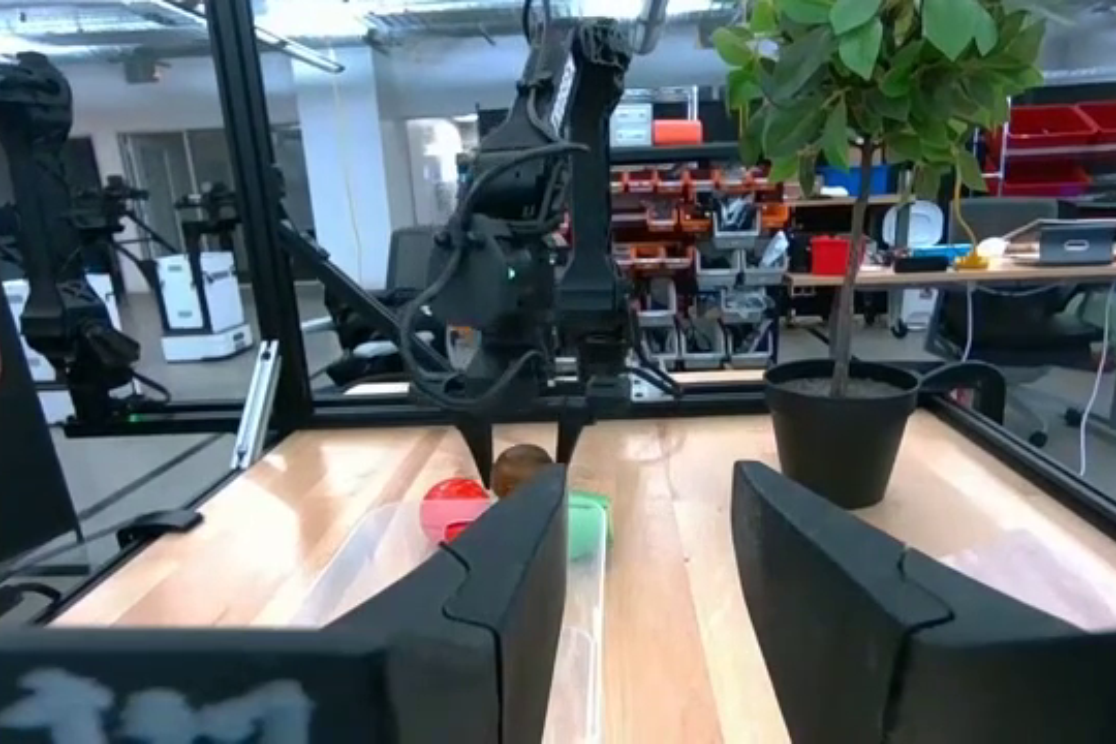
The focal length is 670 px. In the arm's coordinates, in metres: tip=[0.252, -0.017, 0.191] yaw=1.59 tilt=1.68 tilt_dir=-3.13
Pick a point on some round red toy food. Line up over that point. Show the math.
Round red toy food: at (453, 503)
Going straight down, the gripper lands: below the image
Gap right in the image: about -0.110 m
Gap up in the image: about 0.342 m
Image right, in the arm's axes = (cos(yaw), sin(yaw)) = (cos(1.59), sin(1.59)) = (-0.019, 1.000)
Image up, in the arm's axes = (-sin(yaw), cos(yaw)) = (-1.000, -0.019)
Move = gap right * image right + gap up * image up = -0.110 * (-0.019, 1.000) + 0.342 * (-1.000, -0.019) = (-0.340, -0.116) m
Target = tip + move = (0.252, -0.017) + (-0.340, -0.116) = (-0.088, -0.133) m
Distance to move = sqrt((-0.340)^2 + (-0.116)^2) = 0.359 m
Already lined up (within 0.02 m)? 0.359 >= 0.02, so no
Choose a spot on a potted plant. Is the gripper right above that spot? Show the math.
Potted plant: at (866, 75)
Going straight down, the gripper lands: below the image
Gap right in the image: about 0.147 m
Gap up in the image: about 0.284 m
Image right, in the arm's axes = (cos(yaw), sin(yaw)) = (cos(1.59), sin(1.59)) = (-0.019, 1.000)
Image up, in the arm's axes = (-sin(yaw), cos(yaw)) = (-1.000, -0.019)
Move = gap right * image right + gap up * image up = 0.147 * (-0.019, 1.000) + 0.284 * (-1.000, -0.019) = (-0.287, 0.142) m
Target = tip + move = (0.252, -0.017) + (-0.287, 0.142) = (-0.035, 0.125) m
Distance to move = sqrt((-0.287)^2 + 0.142^2) = 0.320 m
Lined up (within 0.02 m)? 0.320 >= 0.02, so no
